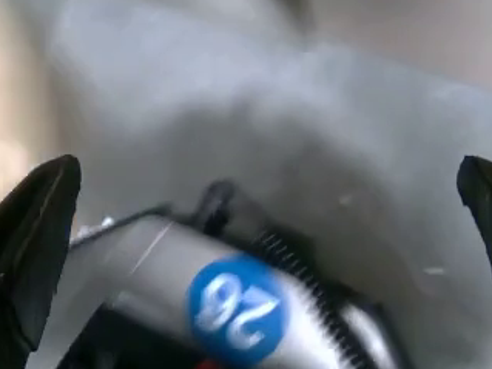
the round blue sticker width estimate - 9.5cm
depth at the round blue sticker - 46.3cm
